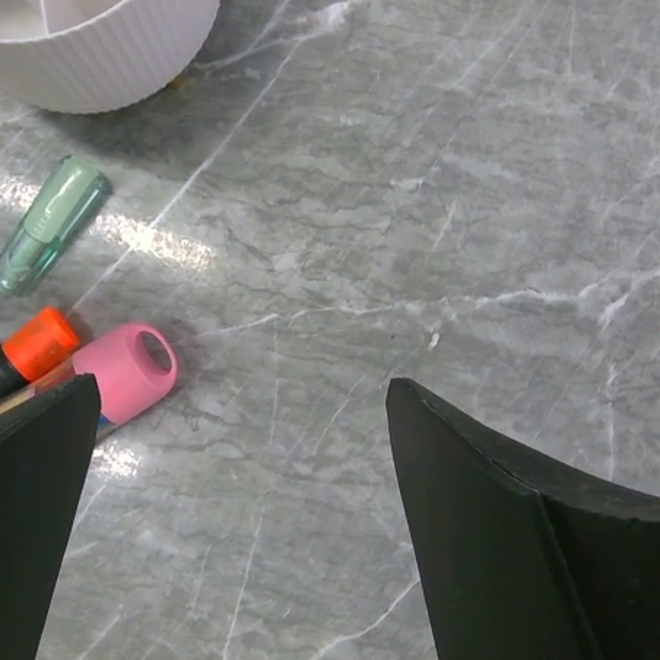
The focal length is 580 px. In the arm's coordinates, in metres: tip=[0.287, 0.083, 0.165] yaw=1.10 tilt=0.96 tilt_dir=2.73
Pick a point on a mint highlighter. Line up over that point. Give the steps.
Mint highlighter: at (47, 224)
Where the gripper would land: (279, 377)
Error right in the picture ~ -0.122 m
Error up in the picture ~ 0.081 m
Picture right, in the arm's axes = (cos(yaw), sin(yaw)) = (cos(1.10), sin(1.10)) = (0.454, 0.891)
Picture up, in the arm's axes = (-sin(yaw), cos(yaw)) = (-0.891, 0.454)
Move = error right * picture right + error up * picture up = -0.122 * (0.454, 0.891) + 0.081 * (-0.891, 0.454) = (-0.128, -0.072) m
Goal = tip + move = (0.287, 0.083) + (-0.128, -0.072) = (0.159, 0.011) m
Length of the move = sqrt((-0.128)**2 + (-0.072)**2) = 0.147 m
Lined up before moving (within 0.02 m)? 0.147 >= 0.02, so no
